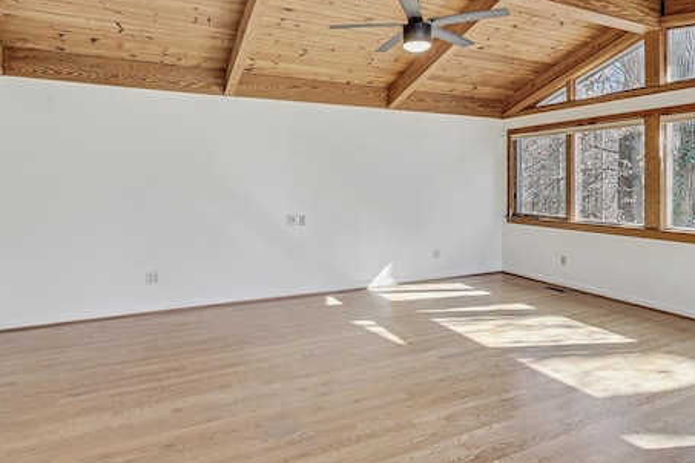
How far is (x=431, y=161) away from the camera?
6152 mm

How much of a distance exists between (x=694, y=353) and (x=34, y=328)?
17.9 ft

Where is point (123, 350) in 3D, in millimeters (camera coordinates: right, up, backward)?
(-1754, -920, -3653)

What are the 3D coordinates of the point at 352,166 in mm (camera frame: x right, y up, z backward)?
(55, 812, -5591)

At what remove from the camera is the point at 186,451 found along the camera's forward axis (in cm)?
232

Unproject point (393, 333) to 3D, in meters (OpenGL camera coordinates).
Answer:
(0.40, -0.88, -4.09)

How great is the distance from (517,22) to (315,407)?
4.16 m

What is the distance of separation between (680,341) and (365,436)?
3.03m

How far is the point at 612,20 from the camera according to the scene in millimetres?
4162

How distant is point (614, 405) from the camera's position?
9.25ft

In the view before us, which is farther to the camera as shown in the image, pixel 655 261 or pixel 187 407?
pixel 655 261

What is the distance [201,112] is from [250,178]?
33.9 inches

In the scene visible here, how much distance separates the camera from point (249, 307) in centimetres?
488

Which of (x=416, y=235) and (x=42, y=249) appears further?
(x=416, y=235)

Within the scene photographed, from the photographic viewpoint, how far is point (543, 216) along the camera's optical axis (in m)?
6.27

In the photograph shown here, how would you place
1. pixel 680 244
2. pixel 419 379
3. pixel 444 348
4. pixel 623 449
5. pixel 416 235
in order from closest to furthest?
pixel 623 449, pixel 419 379, pixel 444 348, pixel 680 244, pixel 416 235

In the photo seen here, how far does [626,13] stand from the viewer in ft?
13.7

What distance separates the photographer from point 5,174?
13.0 feet

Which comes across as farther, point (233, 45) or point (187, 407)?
point (233, 45)

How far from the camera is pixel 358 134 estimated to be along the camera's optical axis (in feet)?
18.4

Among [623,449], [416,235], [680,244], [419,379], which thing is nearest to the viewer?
[623,449]

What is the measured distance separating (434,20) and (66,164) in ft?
11.4

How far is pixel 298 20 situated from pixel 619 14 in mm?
2974
